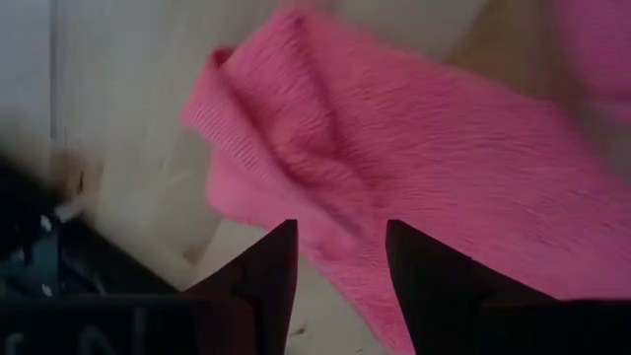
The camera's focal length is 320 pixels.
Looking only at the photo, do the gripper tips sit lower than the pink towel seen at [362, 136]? yes
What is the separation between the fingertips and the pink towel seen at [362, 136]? 5.1 centimetres
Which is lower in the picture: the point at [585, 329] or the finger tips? the point at [585, 329]
